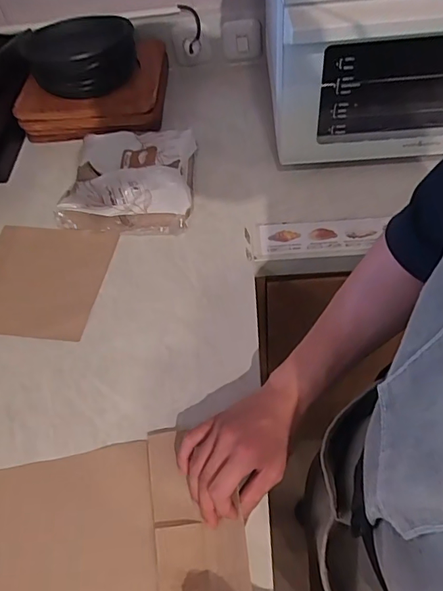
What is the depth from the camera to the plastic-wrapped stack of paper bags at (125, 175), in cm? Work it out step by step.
Edge pixels: (56, 207), (192, 206)
Actual size across the line of sight: about 22.9 cm
Apparent size = sqrt((192 - 56)^2 + (207 - 206)^2) = 136 px
Focal length: about 460 px
Distance from the camera = focal length * actual size / apparent size = 460 * 22.9 / 136 = 77.5 cm
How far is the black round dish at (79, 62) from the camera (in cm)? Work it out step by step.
Edge pixels: (24, 56), (136, 56)
Actual size across the line of sight: about 21.3 cm
Apparent size = 136 - 24 = 112 px
Distance from the camera = focal length * actual size / apparent size = 460 * 21.3 / 112 = 87.5 cm
